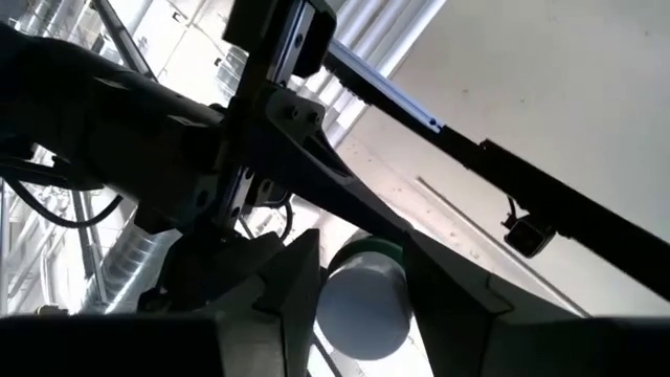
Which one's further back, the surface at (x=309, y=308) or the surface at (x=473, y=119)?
the surface at (x=473, y=119)
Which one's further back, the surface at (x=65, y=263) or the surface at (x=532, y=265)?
the surface at (x=65, y=263)
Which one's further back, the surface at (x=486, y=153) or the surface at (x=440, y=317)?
the surface at (x=486, y=153)
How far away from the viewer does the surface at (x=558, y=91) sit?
1.92 metres
